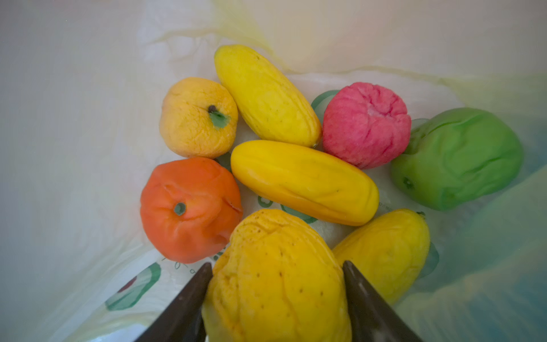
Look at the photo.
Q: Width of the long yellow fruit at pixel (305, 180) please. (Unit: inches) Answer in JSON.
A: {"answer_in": 1.8}
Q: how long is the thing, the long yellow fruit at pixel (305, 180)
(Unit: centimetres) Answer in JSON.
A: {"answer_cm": 12.1}
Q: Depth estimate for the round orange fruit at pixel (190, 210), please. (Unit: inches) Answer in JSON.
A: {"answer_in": 4.8}
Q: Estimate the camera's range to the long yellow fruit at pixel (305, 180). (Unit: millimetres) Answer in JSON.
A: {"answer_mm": 142}
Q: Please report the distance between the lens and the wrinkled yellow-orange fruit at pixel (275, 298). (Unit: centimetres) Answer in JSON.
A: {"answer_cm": 6.8}
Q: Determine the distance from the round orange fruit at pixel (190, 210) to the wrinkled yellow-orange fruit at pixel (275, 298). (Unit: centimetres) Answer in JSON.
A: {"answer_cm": 8.0}
